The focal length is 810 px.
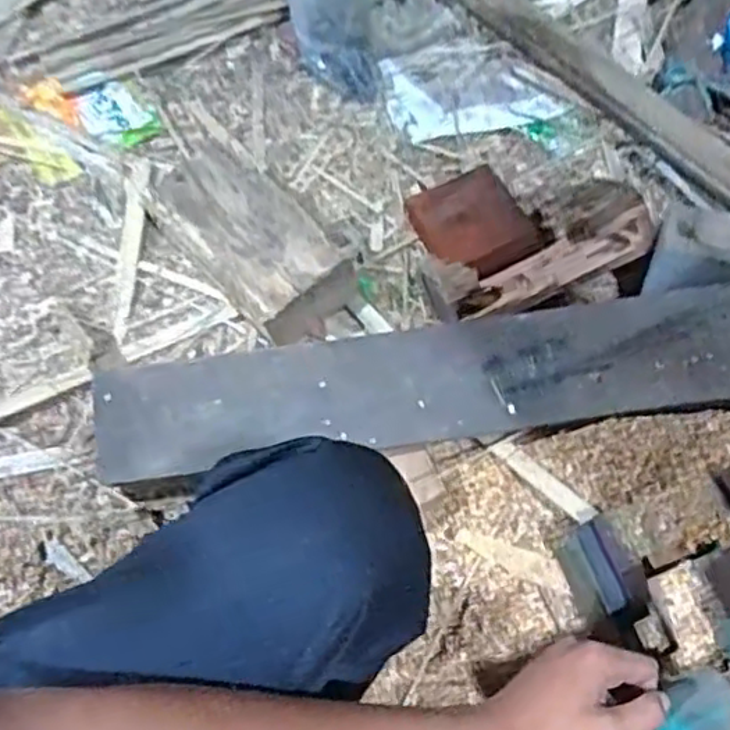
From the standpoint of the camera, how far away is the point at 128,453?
88.0cm

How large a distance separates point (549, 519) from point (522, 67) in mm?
620

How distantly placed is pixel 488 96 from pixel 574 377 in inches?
19.01

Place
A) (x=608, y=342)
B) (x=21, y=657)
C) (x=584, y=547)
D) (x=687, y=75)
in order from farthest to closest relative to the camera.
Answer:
1. (x=687, y=75)
2. (x=608, y=342)
3. (x=584, y=547)
4. (x=21, y=657)

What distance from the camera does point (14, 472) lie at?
36.63 inches

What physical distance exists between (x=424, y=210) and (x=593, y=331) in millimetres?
291

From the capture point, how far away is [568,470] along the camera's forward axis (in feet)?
2.557

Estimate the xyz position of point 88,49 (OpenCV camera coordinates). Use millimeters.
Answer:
(-344, -378, 1254)

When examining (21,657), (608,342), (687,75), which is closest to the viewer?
(21,657)

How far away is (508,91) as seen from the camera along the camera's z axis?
3.742 feet

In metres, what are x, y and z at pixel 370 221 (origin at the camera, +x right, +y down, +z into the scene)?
(0.015, -0.153, 1.044)

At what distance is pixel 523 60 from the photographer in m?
1.132

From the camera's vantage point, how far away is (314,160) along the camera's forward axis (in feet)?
3.606

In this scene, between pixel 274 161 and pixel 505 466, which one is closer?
pixel 505 466

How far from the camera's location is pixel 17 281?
1.068 m

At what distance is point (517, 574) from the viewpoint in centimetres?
76.3

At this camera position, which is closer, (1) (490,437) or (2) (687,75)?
(1) (490,437)

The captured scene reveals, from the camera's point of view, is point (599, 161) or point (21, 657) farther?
point (599, 161)

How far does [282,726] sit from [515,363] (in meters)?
0.511

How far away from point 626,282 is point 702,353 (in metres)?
0.128

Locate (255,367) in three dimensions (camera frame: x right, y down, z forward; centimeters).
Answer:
(-10.4, 1.4, 85.8)

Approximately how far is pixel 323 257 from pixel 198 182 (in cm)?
16.9

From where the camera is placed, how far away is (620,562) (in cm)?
66.3
